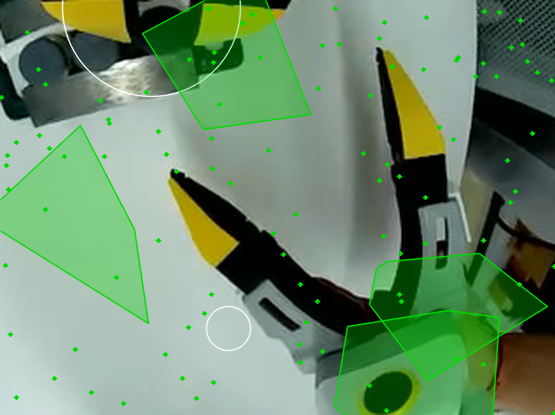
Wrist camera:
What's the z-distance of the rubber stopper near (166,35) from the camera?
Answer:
0.116m
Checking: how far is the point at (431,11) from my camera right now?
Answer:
0.213m
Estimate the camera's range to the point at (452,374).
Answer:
0.138m
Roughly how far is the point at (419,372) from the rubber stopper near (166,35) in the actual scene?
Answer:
0.169m
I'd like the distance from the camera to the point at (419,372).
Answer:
0.145m
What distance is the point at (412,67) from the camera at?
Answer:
0.231m
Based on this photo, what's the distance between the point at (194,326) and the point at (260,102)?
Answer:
0.203m
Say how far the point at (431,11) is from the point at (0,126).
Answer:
0.288m
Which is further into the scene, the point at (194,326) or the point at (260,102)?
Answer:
The point at (194,326)
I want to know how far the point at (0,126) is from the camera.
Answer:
0.171m
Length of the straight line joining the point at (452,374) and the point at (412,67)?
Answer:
0.188m
